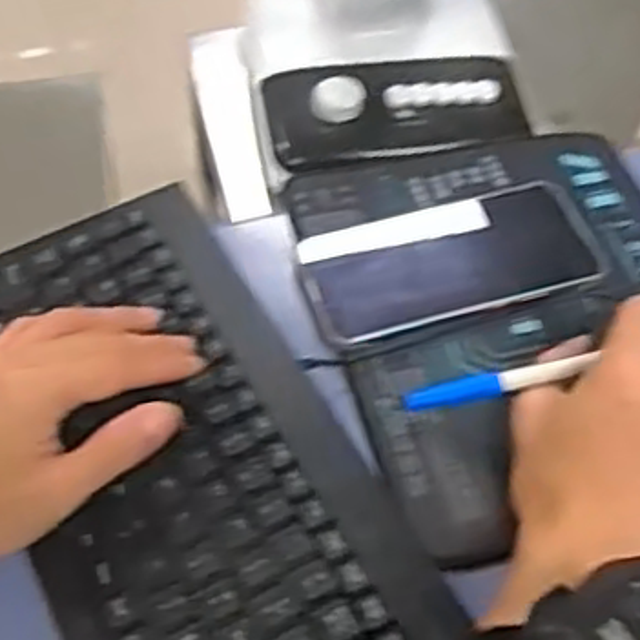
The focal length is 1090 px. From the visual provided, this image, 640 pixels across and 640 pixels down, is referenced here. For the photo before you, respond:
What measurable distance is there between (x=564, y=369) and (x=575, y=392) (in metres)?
0.019

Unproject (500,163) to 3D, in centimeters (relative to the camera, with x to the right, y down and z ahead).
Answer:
(11.1, -9.6, 66.8)

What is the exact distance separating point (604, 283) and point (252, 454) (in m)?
0.216

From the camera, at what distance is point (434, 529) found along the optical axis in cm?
51.3

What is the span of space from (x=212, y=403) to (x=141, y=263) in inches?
3.78

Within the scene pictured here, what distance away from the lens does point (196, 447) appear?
0.506 meters

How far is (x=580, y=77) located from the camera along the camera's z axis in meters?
1.177

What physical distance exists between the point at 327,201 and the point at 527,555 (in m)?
0.250

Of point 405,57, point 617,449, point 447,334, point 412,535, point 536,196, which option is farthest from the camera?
point 405,57

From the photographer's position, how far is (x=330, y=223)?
61.8 centimetres

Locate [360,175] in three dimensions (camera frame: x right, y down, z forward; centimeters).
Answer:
(2.4, -8.8, 66.0)

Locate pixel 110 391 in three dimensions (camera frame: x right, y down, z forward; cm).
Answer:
(-9.2, 3.1, 48.2)

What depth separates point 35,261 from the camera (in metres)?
0.569

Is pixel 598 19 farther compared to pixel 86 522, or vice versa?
pixel 598 19

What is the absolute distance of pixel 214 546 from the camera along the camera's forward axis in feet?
1.570

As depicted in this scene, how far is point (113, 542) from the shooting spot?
1.575ft

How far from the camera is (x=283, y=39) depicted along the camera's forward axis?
1092 millimetres

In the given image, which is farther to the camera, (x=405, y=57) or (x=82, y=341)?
(x=405, y=57)

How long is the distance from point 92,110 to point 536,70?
489 mm

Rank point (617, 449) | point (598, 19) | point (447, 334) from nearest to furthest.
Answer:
point (617, 449)
point (447, 334)
point (598, 19)

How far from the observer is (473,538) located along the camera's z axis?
50.8cm

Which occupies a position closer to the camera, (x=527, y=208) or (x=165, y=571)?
(x=165, y=571)

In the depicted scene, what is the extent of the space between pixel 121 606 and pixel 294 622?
7.2cm
